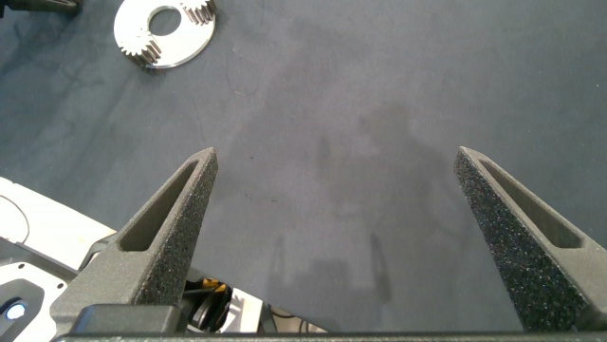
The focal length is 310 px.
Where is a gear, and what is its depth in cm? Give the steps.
Pixel: (139, 48)
Edge pixels: (128, 57), (156, 43)
Span in the image = √((156 - 128)² + (57 - 43)²) = 31 px
Physical span ≈ 4.0 cm
Distance from the camera = focal length × physical span / span in the image = 310 × 4.0 / 31 = 40.0 cm
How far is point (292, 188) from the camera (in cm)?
35.8
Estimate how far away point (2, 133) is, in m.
0.395
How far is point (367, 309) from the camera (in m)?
0.324
